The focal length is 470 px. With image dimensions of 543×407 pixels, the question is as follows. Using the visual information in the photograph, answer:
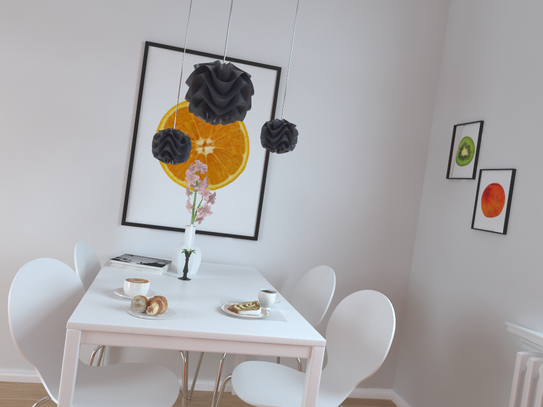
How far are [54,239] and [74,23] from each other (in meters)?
1.20

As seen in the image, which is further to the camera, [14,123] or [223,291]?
[14,123]

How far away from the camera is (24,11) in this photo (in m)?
2.54

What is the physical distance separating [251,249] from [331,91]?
1.09m

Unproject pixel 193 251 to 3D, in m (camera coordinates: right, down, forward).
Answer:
(-0.31, 0.26, 2.26)

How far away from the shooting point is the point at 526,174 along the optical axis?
220 centimetres

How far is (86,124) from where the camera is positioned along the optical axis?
263 centimetres

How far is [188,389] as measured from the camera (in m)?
2.80

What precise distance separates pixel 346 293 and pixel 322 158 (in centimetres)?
87

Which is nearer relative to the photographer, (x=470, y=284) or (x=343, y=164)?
(x=470, y=284)

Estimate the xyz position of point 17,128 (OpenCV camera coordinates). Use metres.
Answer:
(-1.30, -0.38, 2.56)

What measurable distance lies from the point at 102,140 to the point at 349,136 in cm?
148

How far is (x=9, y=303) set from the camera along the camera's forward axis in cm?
158

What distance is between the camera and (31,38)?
255 cm

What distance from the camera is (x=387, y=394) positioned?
3.06 metres

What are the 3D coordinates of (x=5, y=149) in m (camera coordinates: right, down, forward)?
(-1.37, -0.27, 2.55)

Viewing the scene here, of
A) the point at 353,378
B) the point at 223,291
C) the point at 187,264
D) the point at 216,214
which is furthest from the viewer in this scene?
the point at 216,214

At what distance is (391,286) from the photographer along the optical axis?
305 cm

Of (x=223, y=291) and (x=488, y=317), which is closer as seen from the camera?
(x=223, y=291)

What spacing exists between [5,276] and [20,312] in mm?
1109

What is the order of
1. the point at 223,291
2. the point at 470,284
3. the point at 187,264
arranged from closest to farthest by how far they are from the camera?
the point at 223,291 → the point at 187,264 → the point at 470,284

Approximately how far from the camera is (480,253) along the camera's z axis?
2.45 metres

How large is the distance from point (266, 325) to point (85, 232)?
4.70 ft
